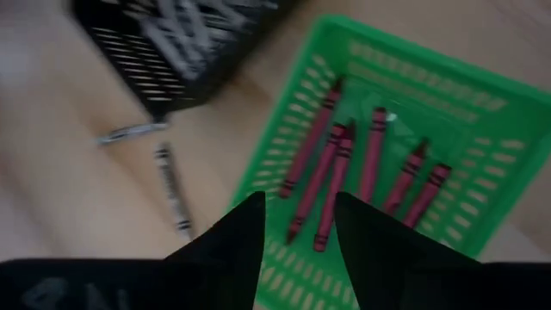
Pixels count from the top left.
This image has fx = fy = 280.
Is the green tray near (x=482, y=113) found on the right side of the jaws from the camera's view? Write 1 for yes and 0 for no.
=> 1
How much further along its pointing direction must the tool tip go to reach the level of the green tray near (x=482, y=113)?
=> 1.9 inches
